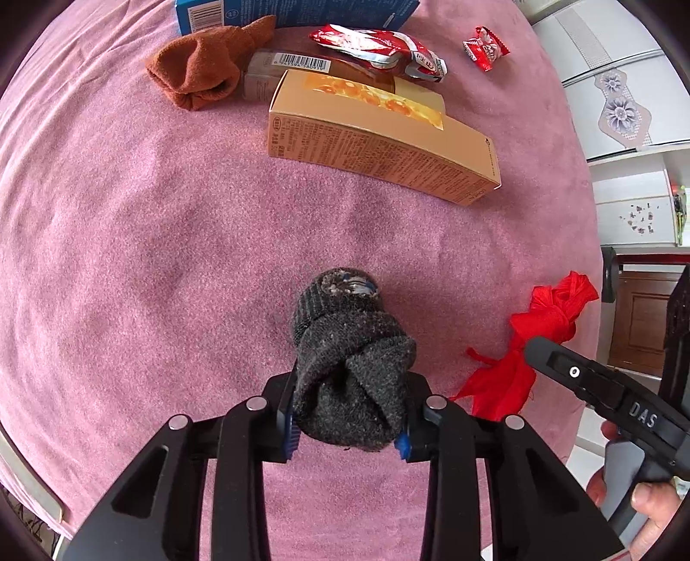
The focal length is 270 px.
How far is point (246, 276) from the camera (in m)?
0.123
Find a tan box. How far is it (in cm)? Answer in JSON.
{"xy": [324, 119], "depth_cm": 9.8}
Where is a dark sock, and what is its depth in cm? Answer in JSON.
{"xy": [355, 355], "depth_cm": 8.1}
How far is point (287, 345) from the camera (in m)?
0.130
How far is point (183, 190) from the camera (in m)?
0.111
